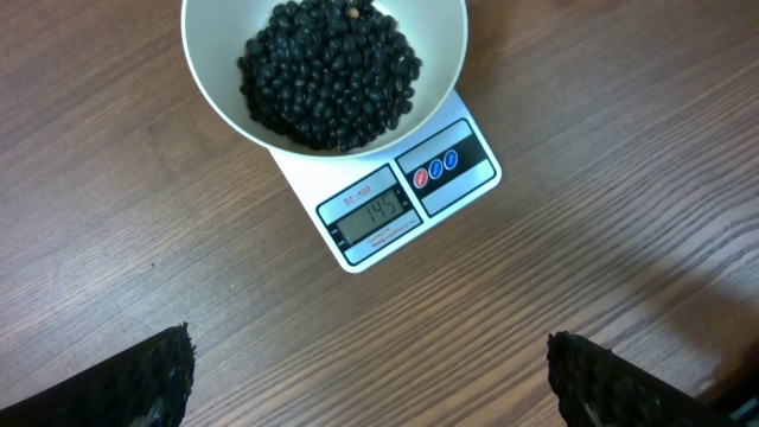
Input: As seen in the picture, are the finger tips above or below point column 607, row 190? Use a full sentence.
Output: In the picture, the finger tips are below point column 607, row 190.
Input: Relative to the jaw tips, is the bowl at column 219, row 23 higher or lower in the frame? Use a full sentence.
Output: The bowl at column 219, row 23 is higher in the frame.
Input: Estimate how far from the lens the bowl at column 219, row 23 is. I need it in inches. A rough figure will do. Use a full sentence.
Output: Looking through the camera, the bowl is about 10 in away.
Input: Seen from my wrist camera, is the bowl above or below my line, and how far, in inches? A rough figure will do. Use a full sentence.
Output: In the wrist camera image, the vertical offset of the bowl from the gripper's pointing line is 3 in up.
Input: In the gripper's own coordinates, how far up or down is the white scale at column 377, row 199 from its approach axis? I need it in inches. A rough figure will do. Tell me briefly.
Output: Move 2 in down.
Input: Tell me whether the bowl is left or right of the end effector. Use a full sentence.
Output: In the photo, the bowl is found to the left of the gripper.
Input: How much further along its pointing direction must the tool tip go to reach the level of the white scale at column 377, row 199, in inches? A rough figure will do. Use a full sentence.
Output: Moving straight along its axis, the tool tip reaches the level of the white scale after 8 in.
